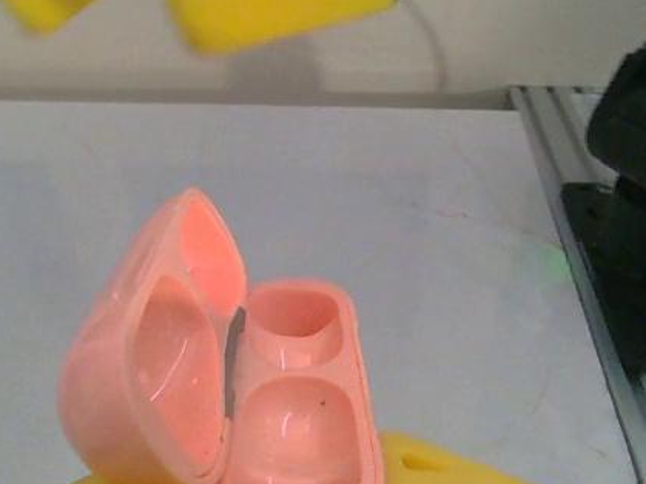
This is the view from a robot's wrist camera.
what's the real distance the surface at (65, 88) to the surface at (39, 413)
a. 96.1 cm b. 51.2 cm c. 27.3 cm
b. 51.2 cm

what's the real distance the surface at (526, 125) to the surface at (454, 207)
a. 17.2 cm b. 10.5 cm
a. 17.2 cm

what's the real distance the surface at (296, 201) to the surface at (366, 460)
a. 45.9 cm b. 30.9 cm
a. 45.9 cm

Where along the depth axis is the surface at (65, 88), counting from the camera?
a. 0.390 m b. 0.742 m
b. 0.742 m

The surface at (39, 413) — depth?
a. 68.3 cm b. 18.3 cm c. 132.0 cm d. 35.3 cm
d. 35.3 cm

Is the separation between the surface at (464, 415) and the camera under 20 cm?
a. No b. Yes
a. No

